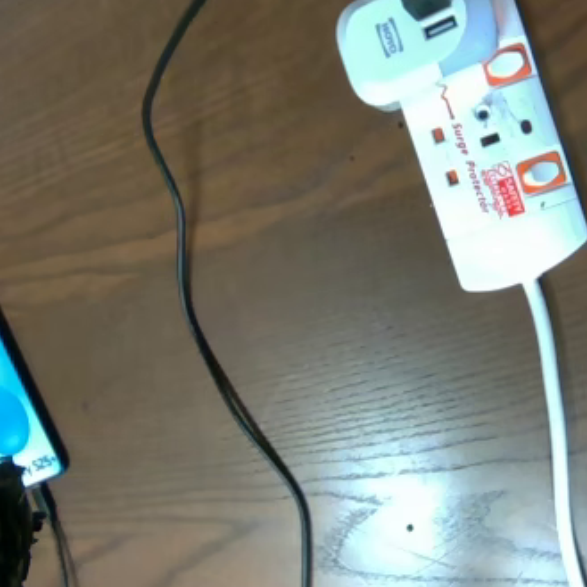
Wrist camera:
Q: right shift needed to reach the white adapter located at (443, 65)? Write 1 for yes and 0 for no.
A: 1
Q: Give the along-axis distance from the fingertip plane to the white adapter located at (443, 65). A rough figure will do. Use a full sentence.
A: Depth-wise, along the approach, the white adapter located at (443, 65) lies in front of the fingers by 20 cm.
